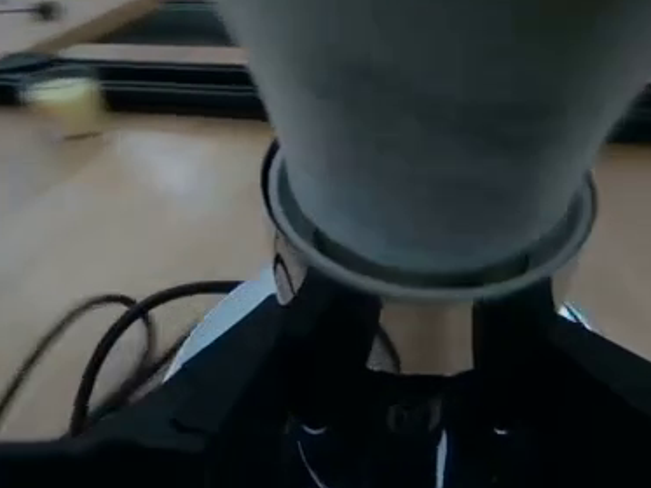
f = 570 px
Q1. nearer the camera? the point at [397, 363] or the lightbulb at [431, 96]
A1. lightbulb at [431, 96]

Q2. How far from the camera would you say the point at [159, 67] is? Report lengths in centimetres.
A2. 49

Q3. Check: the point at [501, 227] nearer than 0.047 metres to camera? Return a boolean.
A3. false

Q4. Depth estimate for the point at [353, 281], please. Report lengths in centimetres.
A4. 7

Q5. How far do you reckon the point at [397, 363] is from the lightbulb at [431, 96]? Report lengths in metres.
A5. 0.04

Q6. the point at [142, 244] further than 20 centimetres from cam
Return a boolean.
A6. true

